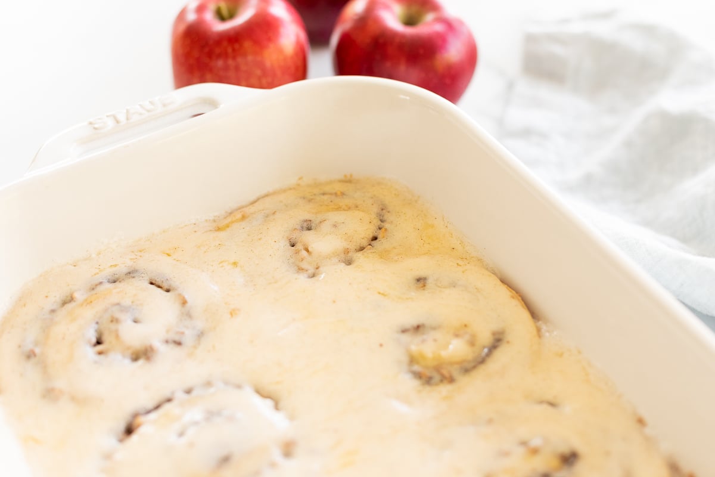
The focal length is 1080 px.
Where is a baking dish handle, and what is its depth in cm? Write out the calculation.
Position in the image: (134, 121)
Endpoints: (27, 171), (261, 89)
Apparent span = √((261 − 27)² + (171 − 89)²) = 248 px
True span ≈ 11.4 cm
Distance from the camera = focal length × true span / apparent span = 1080 × 11.4 / 248 = 49.6 cm
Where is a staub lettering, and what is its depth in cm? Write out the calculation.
Position in the image: (132, 113)
Endpoints: (92, 126), (175, 98)
Apparent span = √((175 − 92)² + (126 − 98)²) = 88 px
True span ≈ 4.1 cm
Distance from the camera = focal length × true span / apparent span = 1080 × 4.1 / 88 = 50.3 cm
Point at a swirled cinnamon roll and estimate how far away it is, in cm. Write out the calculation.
Position in the image: (121, 326)
Endpoints: (31, 362), (213, 287)
Apparent span = √((213 − 31)² + (362 − 287)²) = 197 px
True span ≈ 8.4 cm
Distance from the camera = focal length × true span / apparent span = 1080 × 8.4 / 197 = 46.1 cm
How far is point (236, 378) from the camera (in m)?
0.443
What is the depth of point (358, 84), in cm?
51.7
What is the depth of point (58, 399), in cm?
43.4
